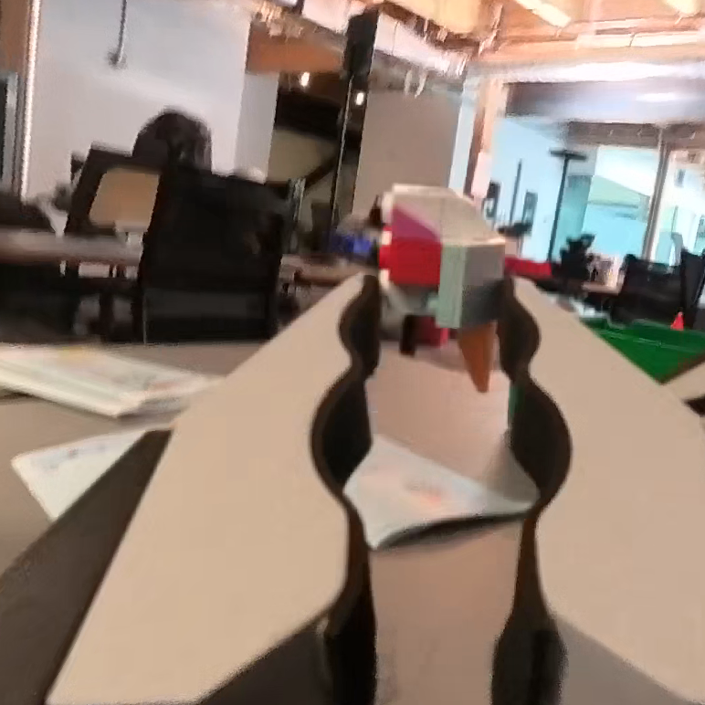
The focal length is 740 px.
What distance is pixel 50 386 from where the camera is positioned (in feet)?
1.895

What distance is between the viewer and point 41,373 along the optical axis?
61.2 centimetres

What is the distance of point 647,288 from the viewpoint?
180.01 inches

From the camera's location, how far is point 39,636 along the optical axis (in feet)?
0.240
